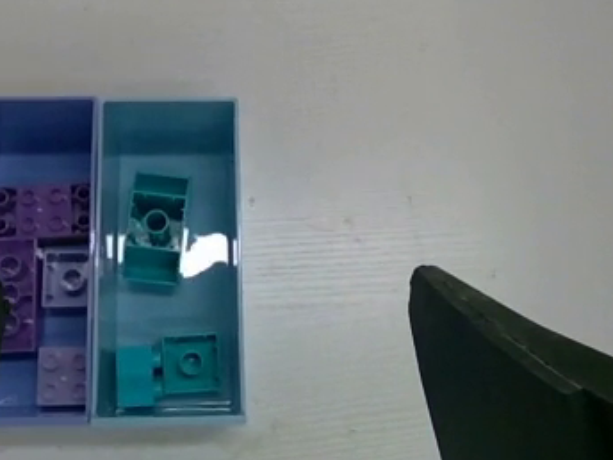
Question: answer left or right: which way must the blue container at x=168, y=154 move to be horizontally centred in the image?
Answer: right

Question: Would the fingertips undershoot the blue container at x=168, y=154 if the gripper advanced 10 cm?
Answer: yep

